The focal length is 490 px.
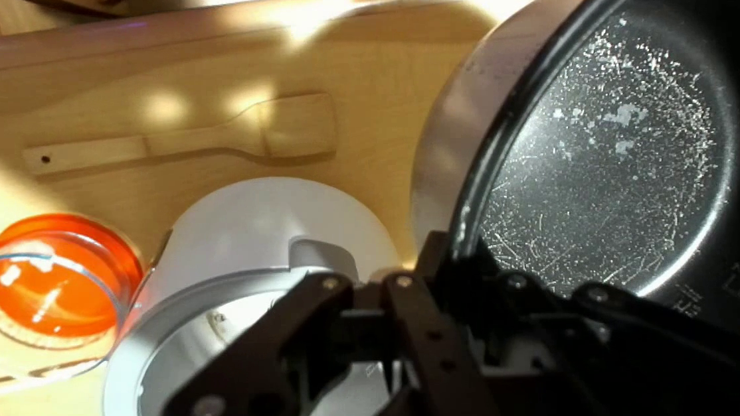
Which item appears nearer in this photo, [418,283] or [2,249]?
[418,283]

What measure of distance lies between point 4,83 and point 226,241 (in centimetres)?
27.4

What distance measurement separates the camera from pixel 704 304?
25.2cm

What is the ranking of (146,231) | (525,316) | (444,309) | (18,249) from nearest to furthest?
(525,316)
(444,309)
(18,249)
(146,231)

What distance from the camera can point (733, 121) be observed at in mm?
232

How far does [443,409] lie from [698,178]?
0.231 meters

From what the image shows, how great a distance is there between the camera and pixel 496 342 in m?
0.133

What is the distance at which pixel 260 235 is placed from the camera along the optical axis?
38.0cm

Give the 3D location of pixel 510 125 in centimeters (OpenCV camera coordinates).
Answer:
(3.9, -2.3, 13.6)

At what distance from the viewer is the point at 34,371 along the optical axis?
0.582 meters

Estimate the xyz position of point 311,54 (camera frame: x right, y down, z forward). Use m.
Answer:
(-0.058, -0.152, 0.479)

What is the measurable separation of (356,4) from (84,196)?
1.112ft

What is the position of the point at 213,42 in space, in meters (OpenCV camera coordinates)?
(-0.149, -0.158, 0.460)

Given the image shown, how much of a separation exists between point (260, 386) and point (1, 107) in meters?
0.503

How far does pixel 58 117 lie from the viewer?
18.23 inches

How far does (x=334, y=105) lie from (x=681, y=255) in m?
0.343

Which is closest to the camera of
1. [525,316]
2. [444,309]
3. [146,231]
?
[525,316]

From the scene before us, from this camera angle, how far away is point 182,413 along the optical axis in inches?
3.23

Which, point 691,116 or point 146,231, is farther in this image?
point 146,231

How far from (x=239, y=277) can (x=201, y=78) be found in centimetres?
23.4

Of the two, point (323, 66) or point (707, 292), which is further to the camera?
point (323, 66)

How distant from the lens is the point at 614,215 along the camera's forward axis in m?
0.248

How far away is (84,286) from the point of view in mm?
535
